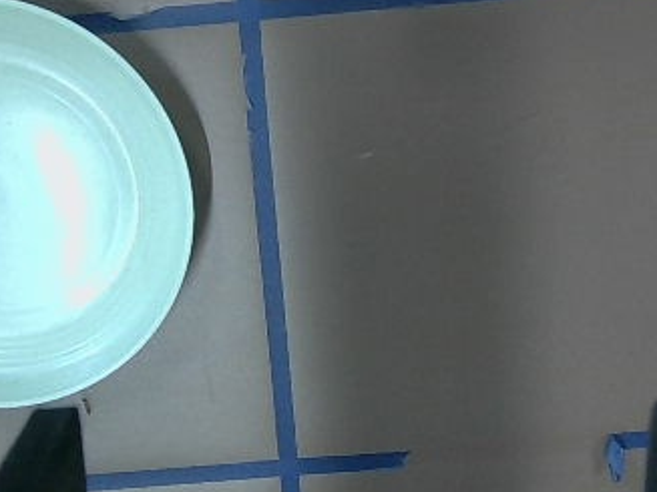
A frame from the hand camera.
Q: what is distance of the spot at (557, 89) to the camera
In cm, please.
A: 44.4 cm
Q: Give me the depth of the spot at (236, 65). In cm, please.
A: 43.5 cm
Q: For this image, is the spot at (69, 69) less than 20 cm away from the camera?
A: no
Q: What is the distance between the camera and the spot at (643, 256)? In cm, please.
A: 46.9 cm
Q: Measure how far the spot at (557, 89) and the spot at (69, 69) are from each other. In cm, please.
A: 22.7 cm
